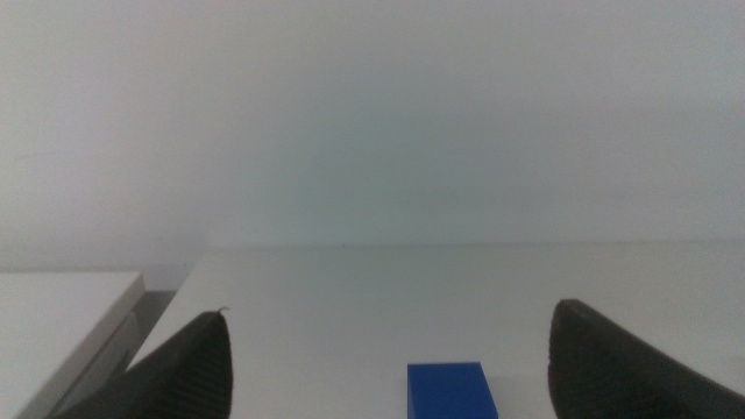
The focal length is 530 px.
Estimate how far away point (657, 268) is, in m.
0.590
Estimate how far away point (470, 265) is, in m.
0.605
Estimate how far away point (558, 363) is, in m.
0.113
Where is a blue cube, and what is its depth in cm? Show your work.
Position in the image: (452, 391)
Edge pixels: (408, 390), (489, 390)
Size in pixels = 489 − 408 = 81 px
Physical size ≈ 5.2 cm
Distance from the camera = focal length × physical size / size in pixels = 530 × 5.2 / 81 = 34.0 cm
